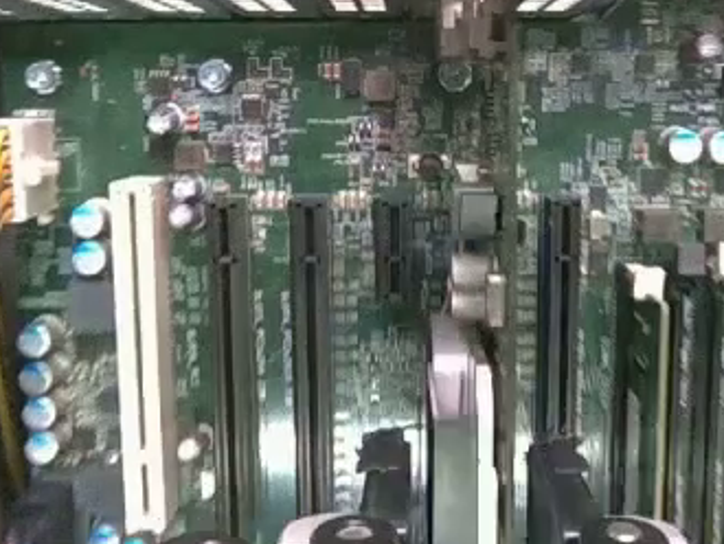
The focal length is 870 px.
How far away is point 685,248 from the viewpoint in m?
0.20

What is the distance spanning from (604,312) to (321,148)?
82 mm

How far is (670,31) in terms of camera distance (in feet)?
0.67

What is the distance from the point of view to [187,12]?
19.7 cm

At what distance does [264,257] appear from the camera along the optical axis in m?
0.22

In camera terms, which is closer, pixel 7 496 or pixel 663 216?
pixel 663 216

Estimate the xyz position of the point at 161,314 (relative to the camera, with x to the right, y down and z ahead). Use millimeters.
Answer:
(-48, 10, 214)

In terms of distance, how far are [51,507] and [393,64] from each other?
0.450ft

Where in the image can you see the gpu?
[461,446]

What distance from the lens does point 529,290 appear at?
215 millimetres

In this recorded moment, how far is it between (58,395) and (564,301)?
13.0 cm

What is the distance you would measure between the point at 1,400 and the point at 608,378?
150 mm

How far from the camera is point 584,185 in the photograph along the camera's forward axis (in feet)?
0.69

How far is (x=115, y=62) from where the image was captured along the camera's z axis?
21.2cm

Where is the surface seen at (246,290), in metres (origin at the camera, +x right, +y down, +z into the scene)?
(-0.028, 0.004, 0.218)

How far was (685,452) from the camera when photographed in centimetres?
22.1
